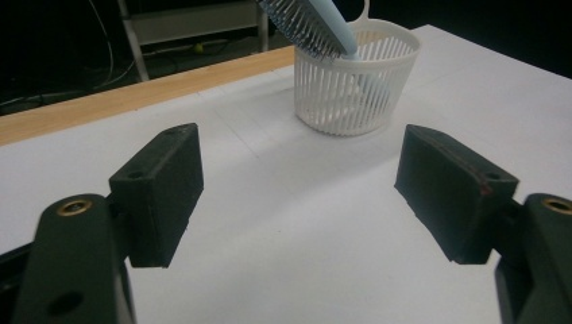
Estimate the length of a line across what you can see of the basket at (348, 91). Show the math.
True size ≈ 12.5 cm
Opposite edges: (295, 49), (400, 94)
Size in pixels = √((400 − 295)² + (94 − 49)²) = 114 px
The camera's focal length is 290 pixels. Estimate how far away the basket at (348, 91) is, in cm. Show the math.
Distance = focal length × true size / size in pixels = 290 × 12.5 / 114 = 31.8 cm
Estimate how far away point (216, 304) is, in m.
0.197
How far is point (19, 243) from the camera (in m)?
0.221
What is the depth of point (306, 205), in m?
0.262
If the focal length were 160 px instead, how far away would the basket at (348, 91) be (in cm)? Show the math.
Distance = focal length × true size / size in pixels = 160 × 12.5 / 114 = 17.5 cm
